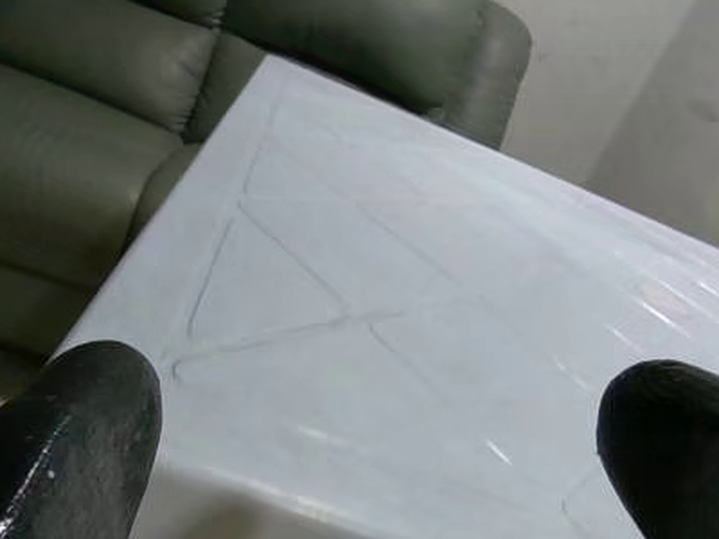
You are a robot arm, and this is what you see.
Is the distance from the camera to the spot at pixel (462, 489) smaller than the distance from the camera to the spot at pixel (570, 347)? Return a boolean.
true
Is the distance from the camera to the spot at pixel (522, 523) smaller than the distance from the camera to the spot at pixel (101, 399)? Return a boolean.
false
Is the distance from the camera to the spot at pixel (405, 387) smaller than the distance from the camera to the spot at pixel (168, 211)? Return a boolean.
true
